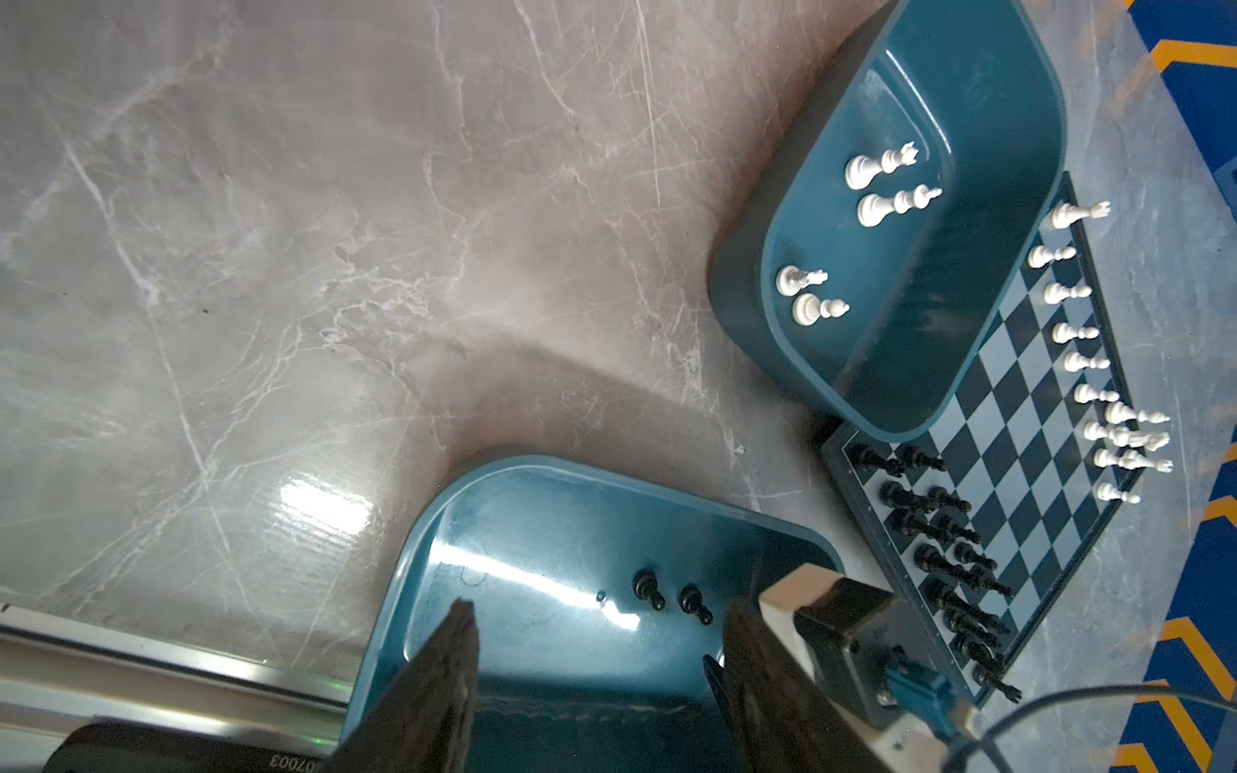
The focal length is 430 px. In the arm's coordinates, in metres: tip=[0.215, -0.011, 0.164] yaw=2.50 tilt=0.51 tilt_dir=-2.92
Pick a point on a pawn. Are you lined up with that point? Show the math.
Pawn: pixel (1041, 256)
Spot straight below the gripper: (501, 453)
Error right in the image: about 0.416 m
Error up in the image: about 0.118 m
Image right, in the arm's axes = (cos(yaw), sin(yaw)) = (cos(2.50), sin(2.50)) = (-0.801, 0.598)
Image up, in the arm's axes = (-sin(yaw), cos(yaw)) = (-0.598, -0.801)
Move = error right * image right + error up * image up = 0.416 * (-0.801, 0.598) + 0.118 * (-0.598, -0.801) = (-0.404, 0.154) m
New position = tip + move = (0.215, -0.011) + (-0.404, 0.154) = (-0.189, 0.143) m
Distance to move = sqrt((-0.404)^2 + 0.154^2) = 0.432 m
Lined up (within 0.02 m)? 0.432 >= 0.02, so no
